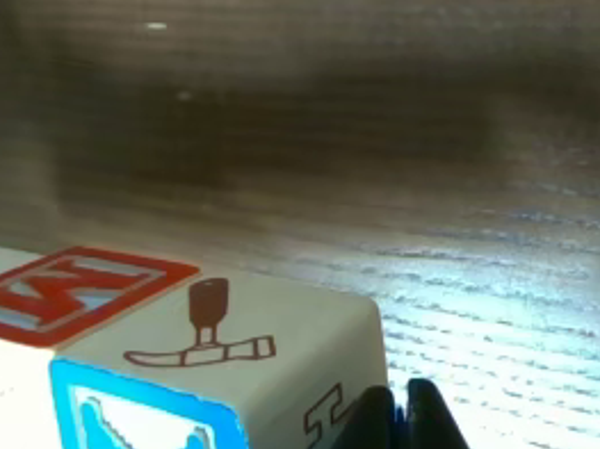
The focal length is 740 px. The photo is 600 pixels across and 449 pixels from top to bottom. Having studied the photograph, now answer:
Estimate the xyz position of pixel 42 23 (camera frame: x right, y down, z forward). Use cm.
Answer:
(-6.5, -5.2, 19.4)

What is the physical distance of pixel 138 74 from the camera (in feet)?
0.597

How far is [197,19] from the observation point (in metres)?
0.172

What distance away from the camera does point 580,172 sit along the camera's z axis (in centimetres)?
13.7

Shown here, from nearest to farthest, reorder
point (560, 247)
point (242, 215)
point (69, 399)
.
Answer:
point (69, 399)
point (560, 247)
point (242, 215)

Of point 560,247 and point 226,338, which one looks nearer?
point 226,338

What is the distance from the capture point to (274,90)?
0.165 meters

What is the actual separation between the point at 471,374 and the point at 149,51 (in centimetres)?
10.5

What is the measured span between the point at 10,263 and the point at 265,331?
2.22 inches

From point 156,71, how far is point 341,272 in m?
0.066

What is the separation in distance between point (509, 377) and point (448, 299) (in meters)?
0.020

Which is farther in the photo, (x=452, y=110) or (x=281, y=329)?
(x=452, y=110)

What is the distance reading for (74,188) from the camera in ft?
0.648

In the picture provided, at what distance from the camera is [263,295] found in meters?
0.108

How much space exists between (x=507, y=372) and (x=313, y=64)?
0.077 meters

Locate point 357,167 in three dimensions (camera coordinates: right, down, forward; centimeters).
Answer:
(1.3, -1.2, 15.9)

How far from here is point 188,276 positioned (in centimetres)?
11.8

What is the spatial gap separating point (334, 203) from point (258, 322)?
0.066 meters

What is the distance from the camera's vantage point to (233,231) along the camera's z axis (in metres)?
0.176

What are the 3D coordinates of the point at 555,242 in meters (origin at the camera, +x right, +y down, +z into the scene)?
(0.050, 0.004, 0.141)

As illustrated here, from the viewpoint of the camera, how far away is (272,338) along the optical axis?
96mm

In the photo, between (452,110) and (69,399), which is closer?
(69,399)

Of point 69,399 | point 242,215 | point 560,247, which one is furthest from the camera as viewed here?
point 242,215
